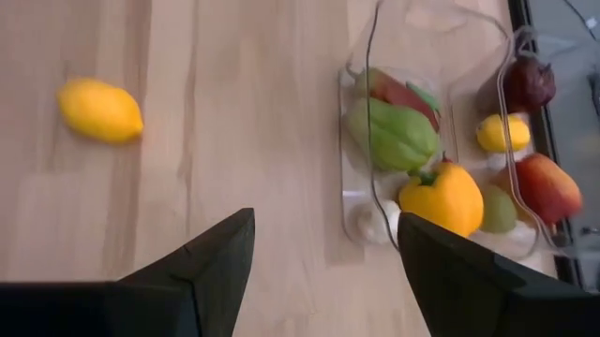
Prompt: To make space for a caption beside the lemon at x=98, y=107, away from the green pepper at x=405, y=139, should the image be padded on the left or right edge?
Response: left

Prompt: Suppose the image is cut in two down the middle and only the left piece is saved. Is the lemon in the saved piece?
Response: yes

